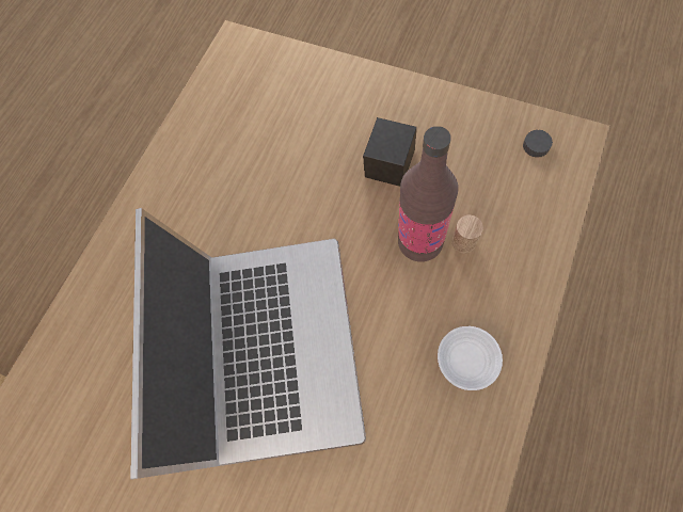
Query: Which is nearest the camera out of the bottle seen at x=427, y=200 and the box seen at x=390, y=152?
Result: The bottle.
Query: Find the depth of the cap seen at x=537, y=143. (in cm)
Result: 85.0 cm.
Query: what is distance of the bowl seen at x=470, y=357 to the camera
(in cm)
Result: 74.6 cm.
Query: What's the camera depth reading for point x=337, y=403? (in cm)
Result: 73.3 cm.
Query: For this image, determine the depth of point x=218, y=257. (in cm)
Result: 83.3 cm.
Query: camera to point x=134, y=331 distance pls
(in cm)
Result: 59.4 cm.
